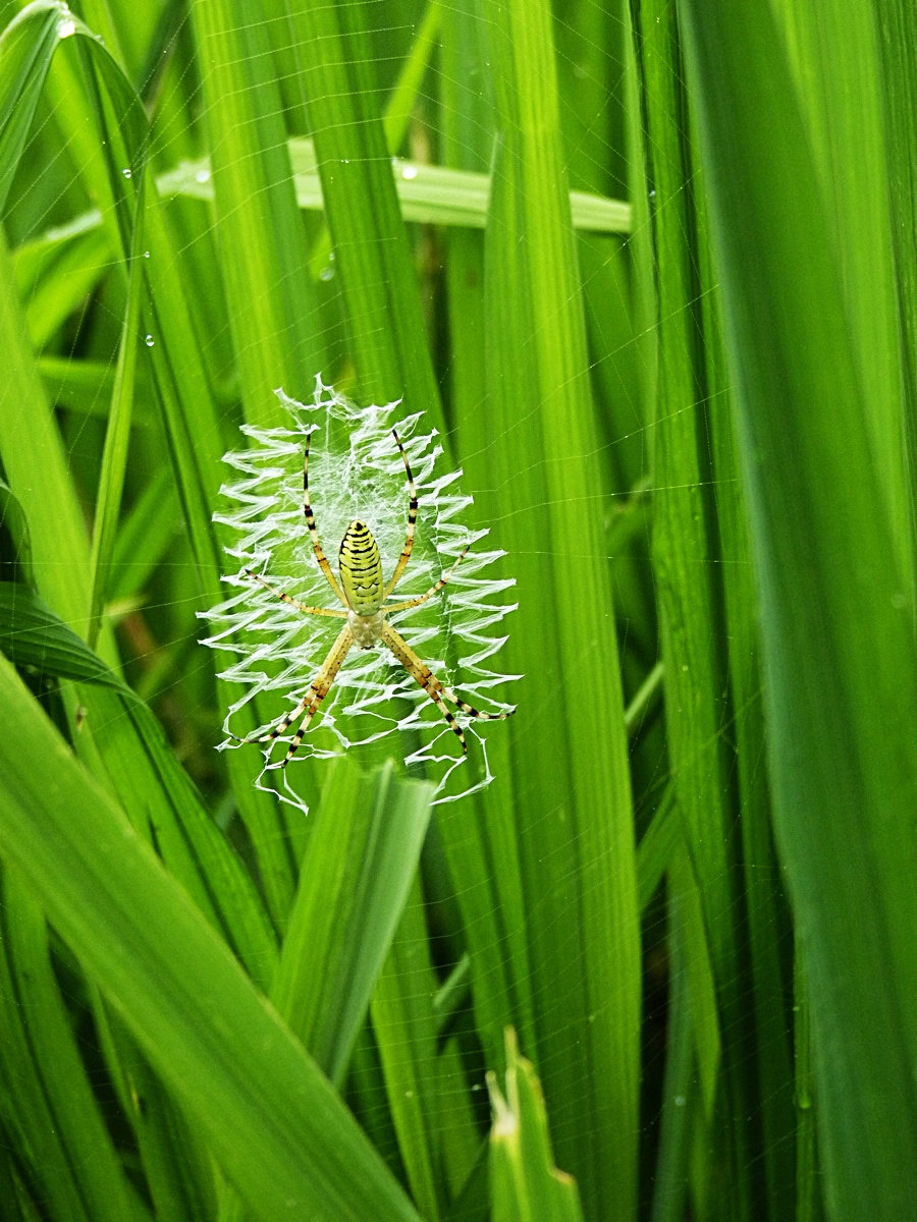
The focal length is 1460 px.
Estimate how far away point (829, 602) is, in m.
0.085
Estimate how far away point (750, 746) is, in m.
0.117
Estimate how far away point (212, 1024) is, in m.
0.088
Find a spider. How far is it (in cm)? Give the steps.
Pixel: (366, 615)
Endpoints: (307, 436), (466, 754)
Apparent size = √((466 - 307)² + (754 - 436)²) = 356 px
Physical size ≈ 3.8 cm
Distance = focal length × physical size / apparent size = 1460 × 3.8 / 356 = 15.6 cm
